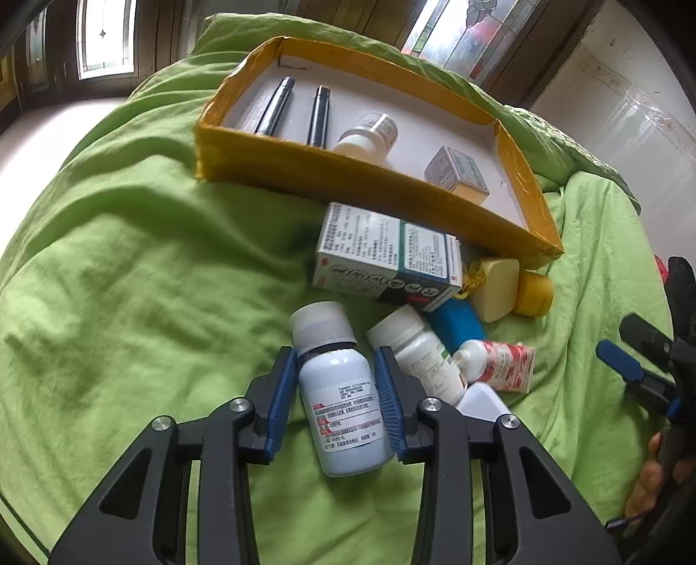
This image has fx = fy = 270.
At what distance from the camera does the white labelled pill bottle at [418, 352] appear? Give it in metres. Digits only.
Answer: 0.12
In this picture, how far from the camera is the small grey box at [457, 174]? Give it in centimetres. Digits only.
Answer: 17
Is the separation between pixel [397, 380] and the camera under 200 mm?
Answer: yes
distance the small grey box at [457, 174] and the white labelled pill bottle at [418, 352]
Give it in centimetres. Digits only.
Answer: 14
